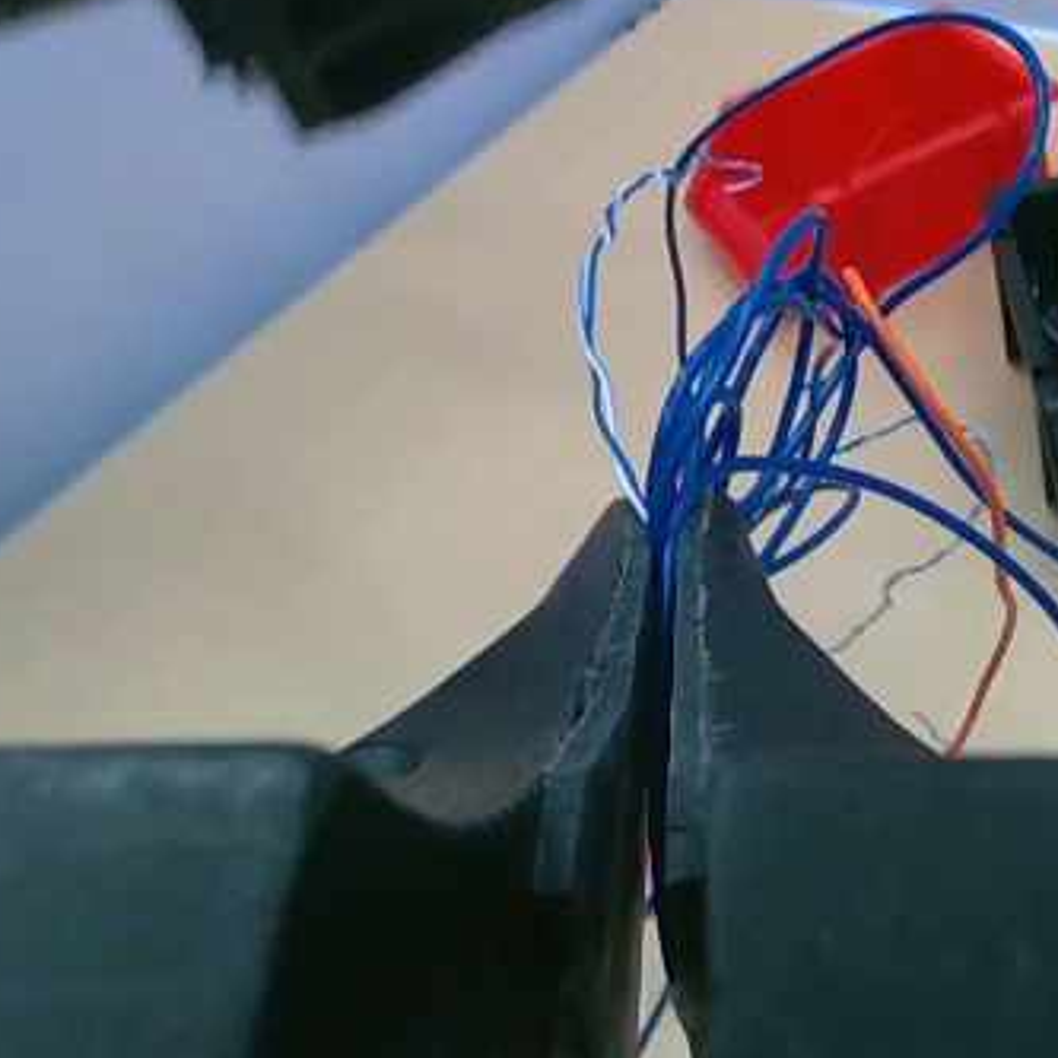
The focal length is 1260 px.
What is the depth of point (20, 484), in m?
0.754
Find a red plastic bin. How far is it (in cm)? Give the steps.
Position in the image: (827, 157)
Opposite edges: (730, 259), (1020, 66)
Size in pixels = √((1020 − 730)² + (259 − 66)²) = 348 px
Actual size ≈ 18.0 cm
Depth = focal length × actual size ÷ size in pixels = 1260 × 18.0 ÷ 348 = 65.2 cm
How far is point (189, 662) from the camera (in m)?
0.599
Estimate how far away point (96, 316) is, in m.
0.758
